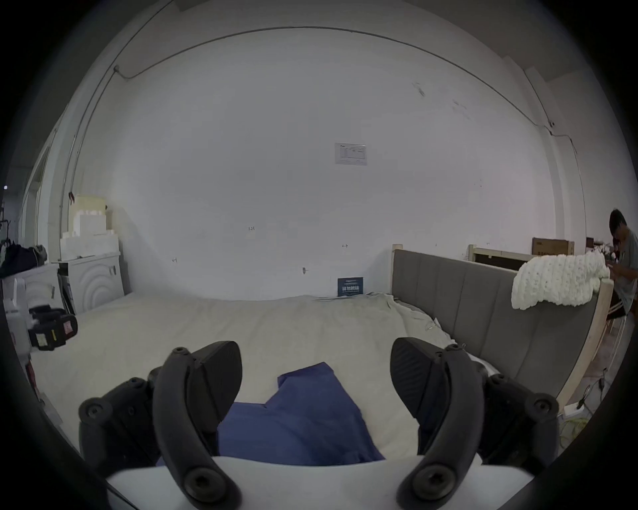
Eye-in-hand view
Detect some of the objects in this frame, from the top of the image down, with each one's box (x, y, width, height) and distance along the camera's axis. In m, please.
1. white paper notice: [335, 143, 32, 22]; 1.159 m
2. dark blue sign: [338, 278, 25, 19]; 1.257 m

